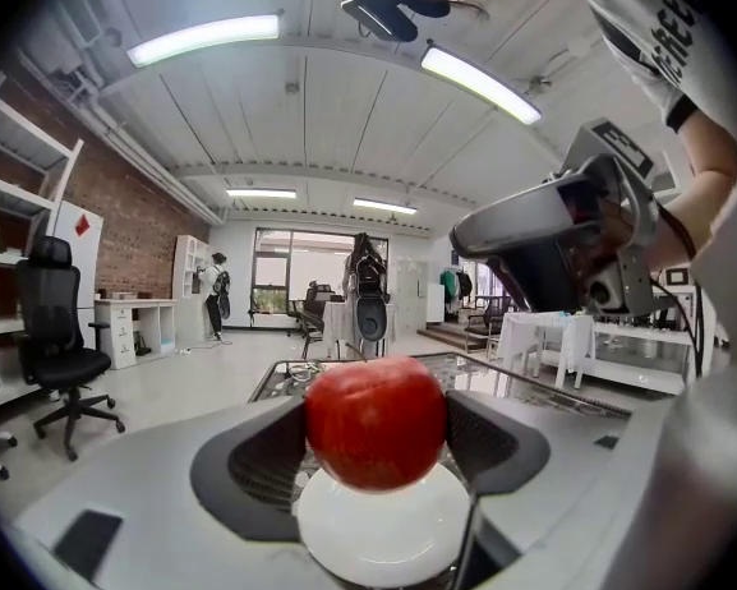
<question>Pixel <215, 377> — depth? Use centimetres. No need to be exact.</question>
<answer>147 cm</answer>
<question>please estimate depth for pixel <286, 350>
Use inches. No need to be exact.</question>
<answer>102 in</answer>
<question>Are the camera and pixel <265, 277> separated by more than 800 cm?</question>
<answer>no</answer>
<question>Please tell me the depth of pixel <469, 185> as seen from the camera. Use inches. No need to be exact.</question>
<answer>107 in</answer>
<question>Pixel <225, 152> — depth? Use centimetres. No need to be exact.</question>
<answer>191 cm</answer>
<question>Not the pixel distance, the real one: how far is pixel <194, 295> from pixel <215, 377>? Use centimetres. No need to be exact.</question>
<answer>205 cm</answer>
